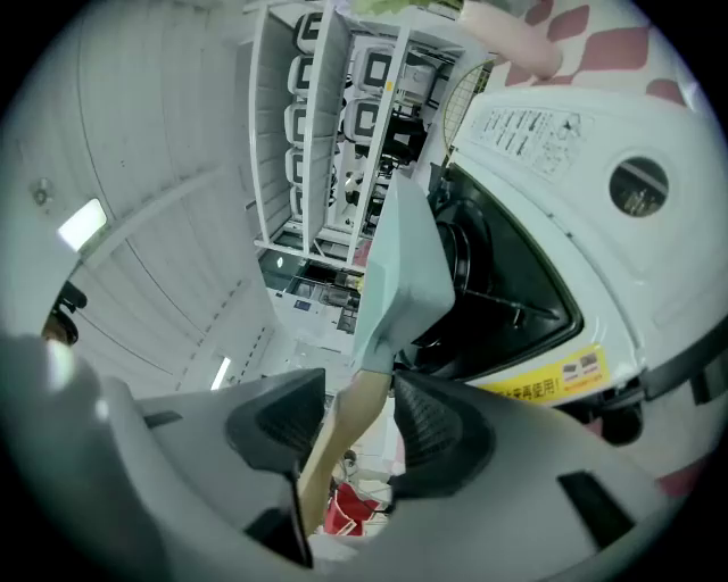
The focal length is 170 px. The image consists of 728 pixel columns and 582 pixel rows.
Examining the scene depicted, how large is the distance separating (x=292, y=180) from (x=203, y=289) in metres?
1.93

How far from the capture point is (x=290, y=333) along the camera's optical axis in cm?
422.4

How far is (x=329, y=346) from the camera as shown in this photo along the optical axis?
4.18 m

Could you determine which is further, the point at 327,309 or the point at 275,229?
the point at 327,309

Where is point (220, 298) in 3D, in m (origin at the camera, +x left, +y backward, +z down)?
(2.221, -2.220, 0.131)

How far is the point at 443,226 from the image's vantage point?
15.2 centimetres

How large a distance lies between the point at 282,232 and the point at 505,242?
22.055 ft

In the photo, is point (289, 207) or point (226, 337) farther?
point (226, 337)

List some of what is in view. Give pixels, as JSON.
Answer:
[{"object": "handle", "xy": [355, 404]}]

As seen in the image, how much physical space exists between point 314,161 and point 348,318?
4025 mm

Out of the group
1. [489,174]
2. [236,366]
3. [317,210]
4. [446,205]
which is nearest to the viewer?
[489,174]

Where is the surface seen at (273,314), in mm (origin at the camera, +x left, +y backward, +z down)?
(2237, -3989, 608)

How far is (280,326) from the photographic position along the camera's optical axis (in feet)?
13.99

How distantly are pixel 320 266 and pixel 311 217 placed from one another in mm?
4348

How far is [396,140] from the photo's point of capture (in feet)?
4.35

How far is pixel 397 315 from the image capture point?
0.10m

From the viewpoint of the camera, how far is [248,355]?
3413 mm

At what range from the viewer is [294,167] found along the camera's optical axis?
1.12 metres
